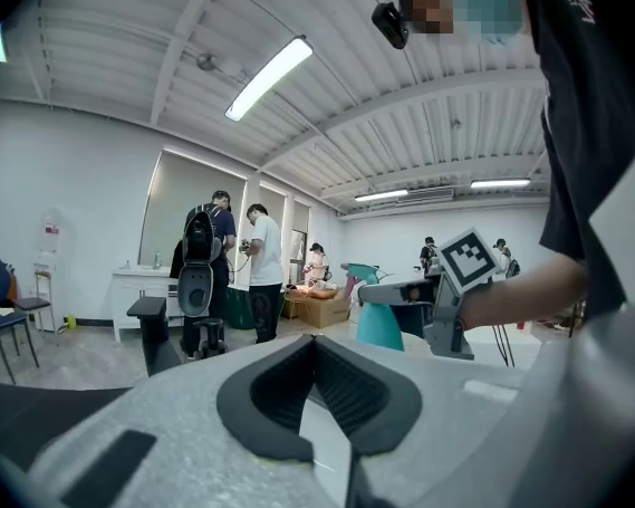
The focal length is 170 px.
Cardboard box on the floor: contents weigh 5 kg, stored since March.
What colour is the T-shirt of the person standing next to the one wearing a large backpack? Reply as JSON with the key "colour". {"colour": "white"}
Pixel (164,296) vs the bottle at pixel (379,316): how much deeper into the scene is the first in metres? About 1.31 metres
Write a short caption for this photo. People working with hand-held grippers indoors
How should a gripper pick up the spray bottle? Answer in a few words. Grip its body firmly, keeping it upright
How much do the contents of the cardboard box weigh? The contents of the cardboard box weigh 5 kg.
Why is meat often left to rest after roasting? Resting lets the juices settle back through the meat, so less is lost when it's cut.
